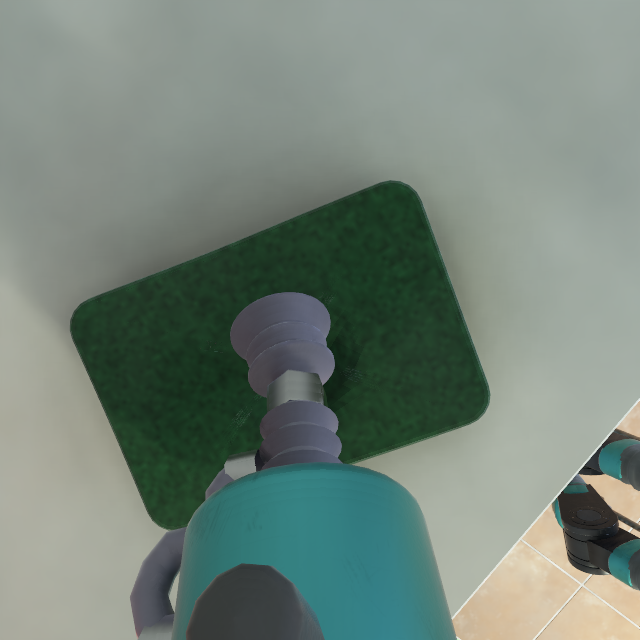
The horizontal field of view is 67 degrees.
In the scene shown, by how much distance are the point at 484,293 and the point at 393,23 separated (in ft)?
0.28

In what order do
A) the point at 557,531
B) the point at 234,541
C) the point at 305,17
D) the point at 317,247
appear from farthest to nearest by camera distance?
the point at 557,531
the point at 305,17
the point at 317,247
the point at 234,541

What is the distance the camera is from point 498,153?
14.6cm

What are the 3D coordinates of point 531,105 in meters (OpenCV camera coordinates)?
(0.063, -0.064, 0.145)

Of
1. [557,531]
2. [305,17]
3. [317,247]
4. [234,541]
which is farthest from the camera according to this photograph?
[557,531]

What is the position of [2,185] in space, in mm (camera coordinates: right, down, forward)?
(-100, -42, 153)

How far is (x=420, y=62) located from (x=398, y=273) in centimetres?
7.1

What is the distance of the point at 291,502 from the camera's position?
65 mm

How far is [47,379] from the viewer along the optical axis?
0.519 ft

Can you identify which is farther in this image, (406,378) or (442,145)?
(442,145)

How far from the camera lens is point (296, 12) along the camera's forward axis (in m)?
0.14

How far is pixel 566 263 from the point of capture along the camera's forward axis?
148mm

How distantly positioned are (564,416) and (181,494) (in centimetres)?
11.7

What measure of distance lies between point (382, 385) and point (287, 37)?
10.7 cm

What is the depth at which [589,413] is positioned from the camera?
0.15 meters

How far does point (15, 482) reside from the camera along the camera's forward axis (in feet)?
0.53

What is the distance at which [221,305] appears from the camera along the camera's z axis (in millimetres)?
122

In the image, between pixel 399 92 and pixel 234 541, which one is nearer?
pixel 234 541

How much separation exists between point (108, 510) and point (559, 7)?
20.9 centimetres

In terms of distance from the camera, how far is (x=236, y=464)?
92mm

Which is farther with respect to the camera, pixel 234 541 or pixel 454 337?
pixel 454 337

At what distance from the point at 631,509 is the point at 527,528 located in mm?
1539

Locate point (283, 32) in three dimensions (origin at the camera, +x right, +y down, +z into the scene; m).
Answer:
(-0.011, -0.086, 0.145)
